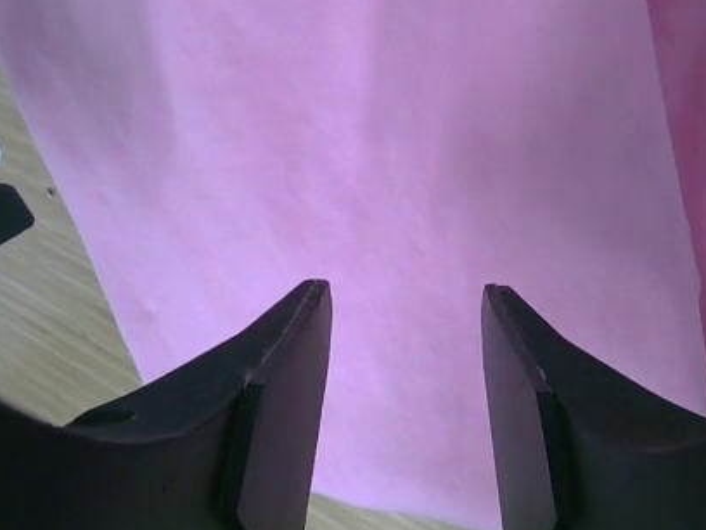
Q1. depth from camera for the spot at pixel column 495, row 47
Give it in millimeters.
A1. About 164 mm

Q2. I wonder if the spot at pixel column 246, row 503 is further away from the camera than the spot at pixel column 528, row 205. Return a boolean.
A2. False

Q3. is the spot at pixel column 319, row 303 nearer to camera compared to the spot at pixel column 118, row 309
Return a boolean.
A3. True

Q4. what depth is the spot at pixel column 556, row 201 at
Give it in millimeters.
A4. About 173 mm

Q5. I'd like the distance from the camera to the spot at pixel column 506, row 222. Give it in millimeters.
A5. About 181 mm

